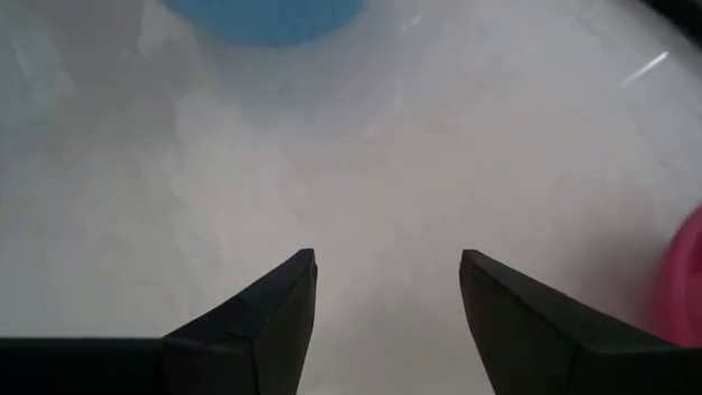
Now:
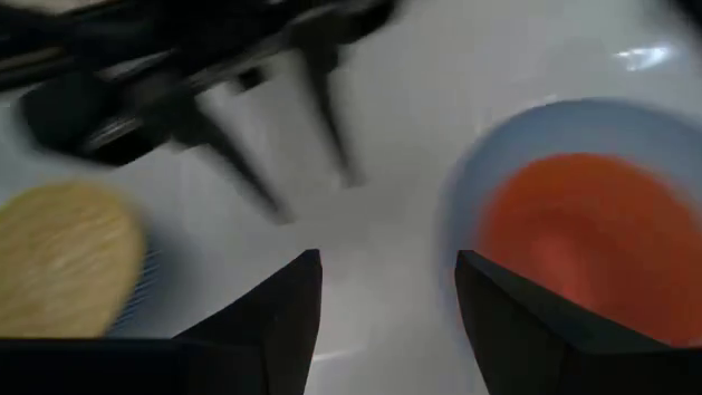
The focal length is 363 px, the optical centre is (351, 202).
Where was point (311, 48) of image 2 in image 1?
moved
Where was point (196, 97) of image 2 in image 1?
moved
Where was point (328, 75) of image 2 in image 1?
moved
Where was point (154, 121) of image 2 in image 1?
moved
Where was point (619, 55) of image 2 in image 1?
out of view
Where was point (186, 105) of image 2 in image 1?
moved
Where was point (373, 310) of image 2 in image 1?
[118, 69]
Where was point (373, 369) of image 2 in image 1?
[126, 112]
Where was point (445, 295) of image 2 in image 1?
[181, 36]
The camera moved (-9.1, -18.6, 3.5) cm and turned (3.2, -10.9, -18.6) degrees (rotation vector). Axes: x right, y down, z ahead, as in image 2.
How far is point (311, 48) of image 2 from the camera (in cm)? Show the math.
Match in image 1: it moved, so can't triangulate
Depth by eye ~ 16.3 cm
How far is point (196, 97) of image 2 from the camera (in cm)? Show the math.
Match in image 1: it moved, so can't triangulate
Depth by eye ~ 16.1 cm
